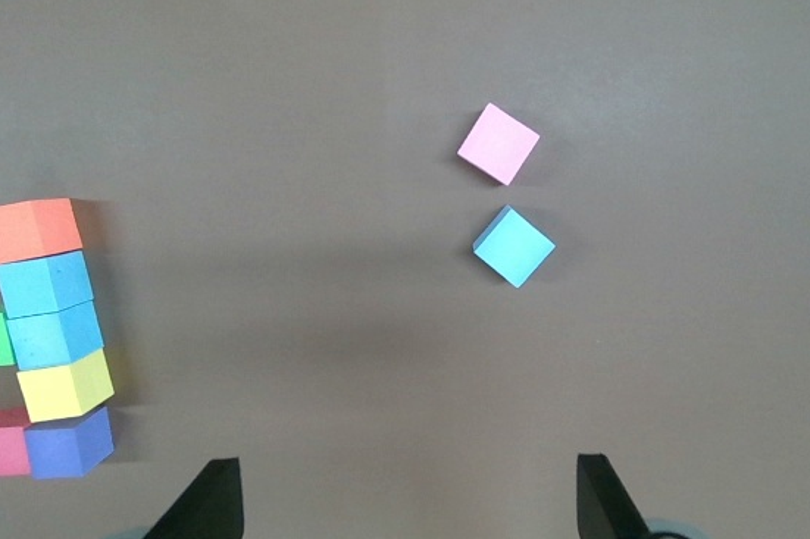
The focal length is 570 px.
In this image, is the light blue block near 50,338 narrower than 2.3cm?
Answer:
No.
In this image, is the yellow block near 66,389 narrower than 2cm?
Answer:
No.
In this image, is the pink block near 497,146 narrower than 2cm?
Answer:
No.
